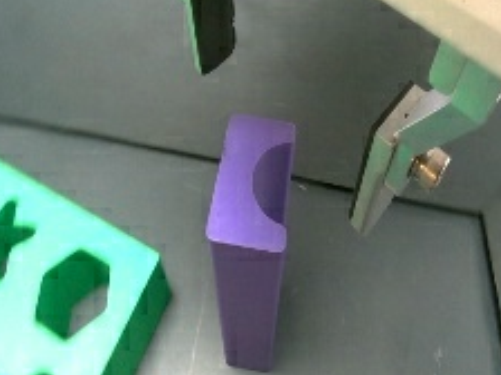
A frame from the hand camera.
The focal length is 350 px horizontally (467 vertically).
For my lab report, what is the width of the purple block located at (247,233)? My estimate is 3.4 centimetres.
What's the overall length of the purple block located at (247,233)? Approximately 15.2 centimetres.
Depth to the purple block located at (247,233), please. The depth is 15.4 centimetres.
